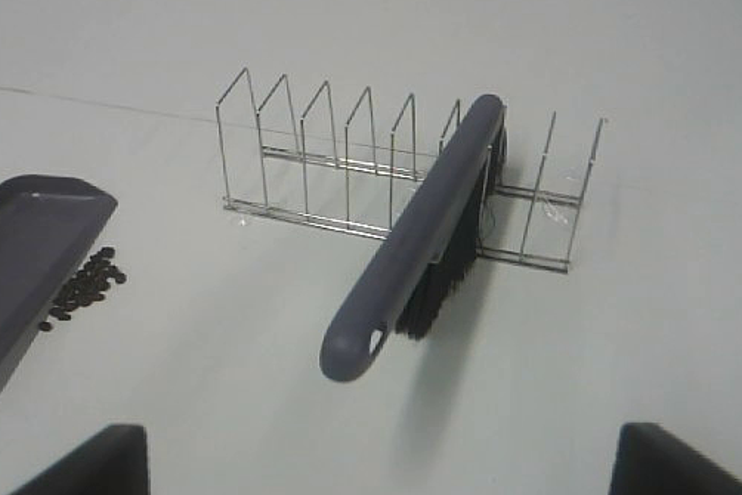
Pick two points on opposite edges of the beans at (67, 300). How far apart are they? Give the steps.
Actual size ≈ 7.0 cm
Opposite edges: (41, 322), (114, 264)
Apparent size = √((114 - 41)² + (322 - 264)²) = 93 px
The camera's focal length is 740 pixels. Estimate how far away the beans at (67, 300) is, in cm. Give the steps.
Distance = focal length × actual size / apparent size = 740 × 7.0 / 93 = 55.7 cm
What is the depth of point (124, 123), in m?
0.723
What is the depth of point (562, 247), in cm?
61.5
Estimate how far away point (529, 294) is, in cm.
58.2
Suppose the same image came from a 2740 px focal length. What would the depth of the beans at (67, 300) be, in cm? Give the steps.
Distance = focal length × actual size / apparent size = 2740 × 7.0 / 93 = 206.2 cm
